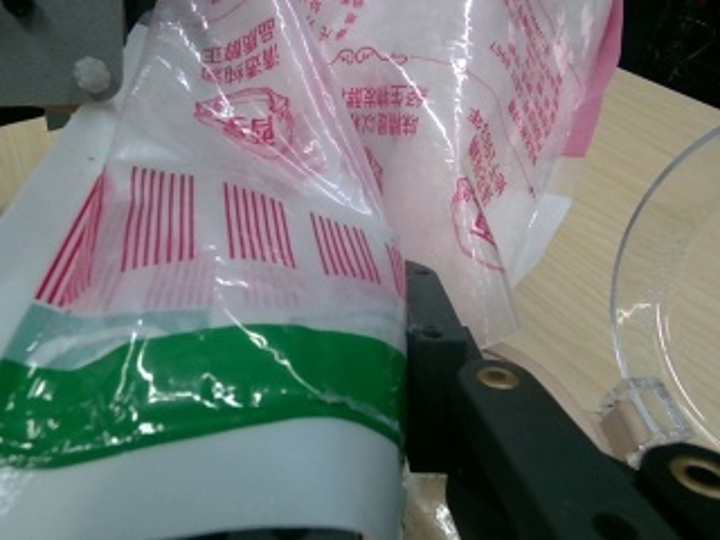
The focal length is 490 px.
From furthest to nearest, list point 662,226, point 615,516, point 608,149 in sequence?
point 608,149 > point 662,226 > point 615,516

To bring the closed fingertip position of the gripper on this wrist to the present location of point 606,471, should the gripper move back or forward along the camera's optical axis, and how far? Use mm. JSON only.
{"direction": "back", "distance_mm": 57}

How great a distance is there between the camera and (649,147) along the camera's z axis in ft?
1.369

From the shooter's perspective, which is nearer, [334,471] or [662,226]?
[334,471]

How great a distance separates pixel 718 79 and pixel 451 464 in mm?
2068

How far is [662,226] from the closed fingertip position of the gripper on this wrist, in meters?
0.078

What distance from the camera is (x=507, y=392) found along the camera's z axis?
0.069 meters

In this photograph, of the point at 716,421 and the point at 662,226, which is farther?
the point at 716,421

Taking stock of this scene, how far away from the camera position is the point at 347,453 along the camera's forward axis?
60 mm

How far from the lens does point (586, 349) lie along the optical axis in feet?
0.878

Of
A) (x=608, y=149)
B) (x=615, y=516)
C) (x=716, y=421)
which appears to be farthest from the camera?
(x=608, y=149)

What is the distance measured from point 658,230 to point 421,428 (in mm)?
94

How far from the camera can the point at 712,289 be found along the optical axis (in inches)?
11.93

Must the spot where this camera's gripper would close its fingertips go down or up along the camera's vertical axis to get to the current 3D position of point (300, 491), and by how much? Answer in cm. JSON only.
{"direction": "down", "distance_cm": 1.9}

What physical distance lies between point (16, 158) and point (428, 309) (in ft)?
1.378

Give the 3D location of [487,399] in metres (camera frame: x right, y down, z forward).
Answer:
(0.017, 0.018, 0.068)

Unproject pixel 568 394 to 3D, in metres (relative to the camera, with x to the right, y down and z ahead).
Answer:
(0.103, 0.062, 0.247)

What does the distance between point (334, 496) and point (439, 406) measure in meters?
0.028

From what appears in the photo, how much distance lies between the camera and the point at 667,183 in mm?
119

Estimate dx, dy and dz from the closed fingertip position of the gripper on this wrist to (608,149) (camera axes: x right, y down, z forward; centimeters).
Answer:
(20.2, -10.7, 30.1)

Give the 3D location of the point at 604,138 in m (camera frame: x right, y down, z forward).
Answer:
(0.210, -0.114, 0.427)

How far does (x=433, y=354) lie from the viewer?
0.079 m

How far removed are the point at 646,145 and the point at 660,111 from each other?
7.3 centimetres

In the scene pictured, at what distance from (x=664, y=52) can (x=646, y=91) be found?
1.377m

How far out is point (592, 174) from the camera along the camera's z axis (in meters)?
0.386

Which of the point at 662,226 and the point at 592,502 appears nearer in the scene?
the point at 592,502

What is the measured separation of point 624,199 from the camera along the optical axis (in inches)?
14.39
